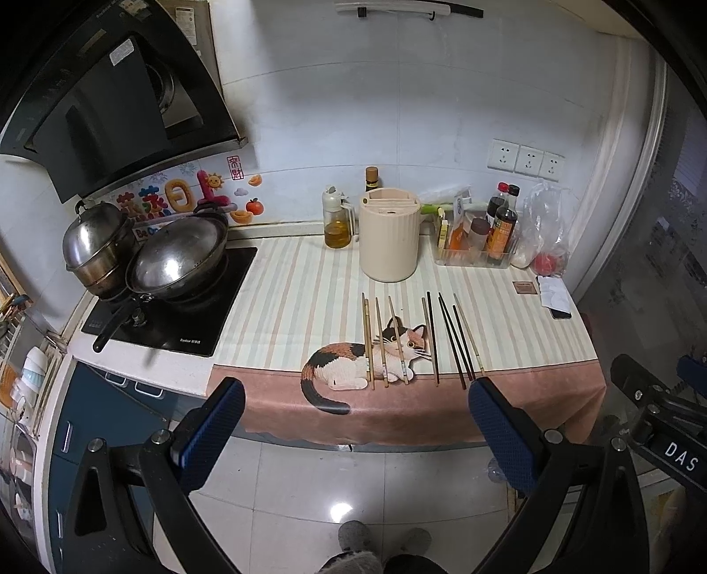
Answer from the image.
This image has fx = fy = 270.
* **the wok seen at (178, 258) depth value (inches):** 19.4
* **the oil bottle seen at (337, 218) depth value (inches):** 25.9
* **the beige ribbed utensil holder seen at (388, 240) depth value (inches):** 21.1
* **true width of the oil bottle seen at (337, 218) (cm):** 7.3
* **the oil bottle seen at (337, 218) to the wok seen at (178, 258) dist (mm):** 395
